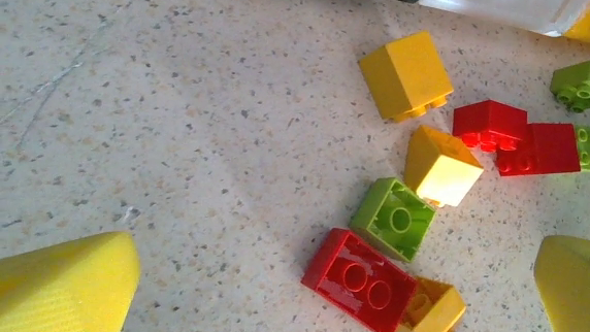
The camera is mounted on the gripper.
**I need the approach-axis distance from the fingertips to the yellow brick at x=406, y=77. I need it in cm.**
The yellow brick at x=406, y=77 is 13.1 cm ahead.

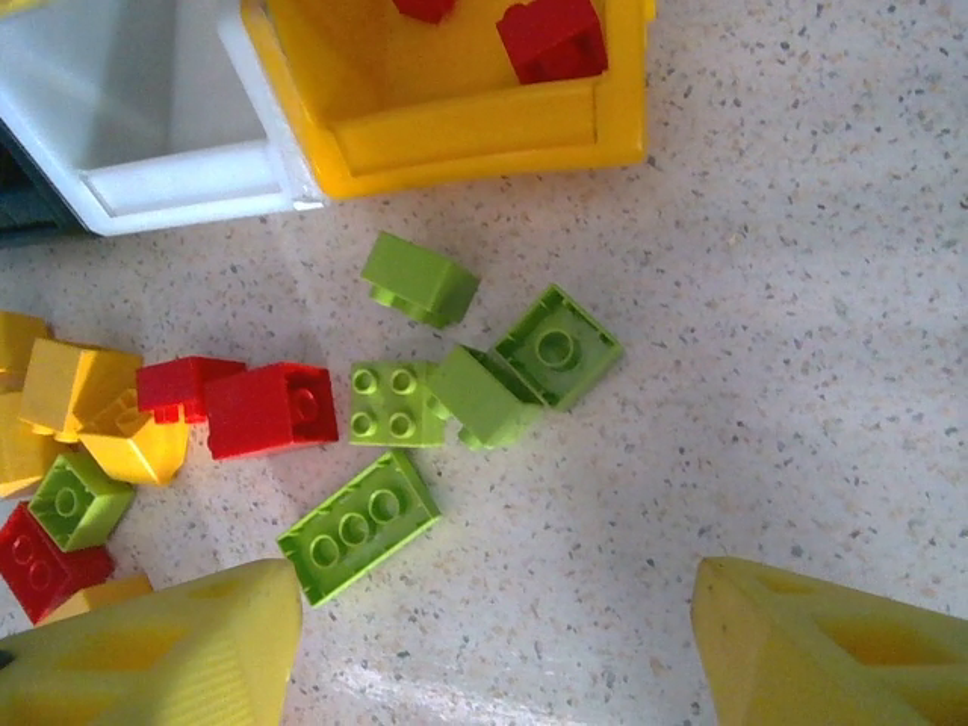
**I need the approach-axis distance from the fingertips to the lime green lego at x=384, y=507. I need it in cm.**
The lime green lego at x=384, y=507 is 11.3 cm ahead.

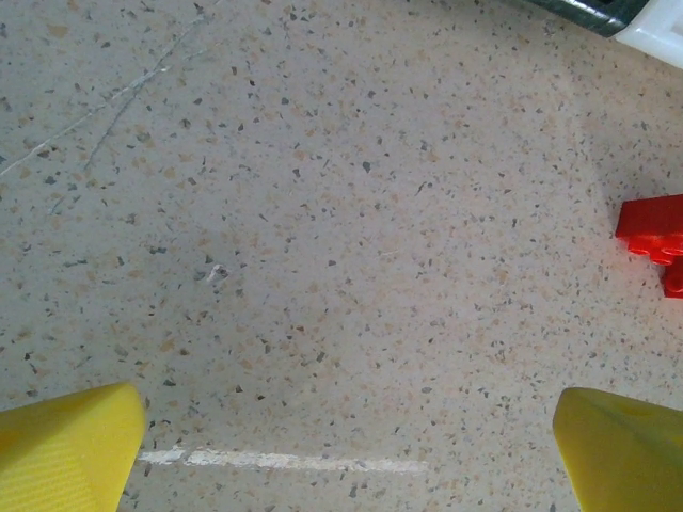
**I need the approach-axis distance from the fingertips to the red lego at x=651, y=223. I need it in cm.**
The red lego at x=651, y=223 is 10.9 cm ahead.

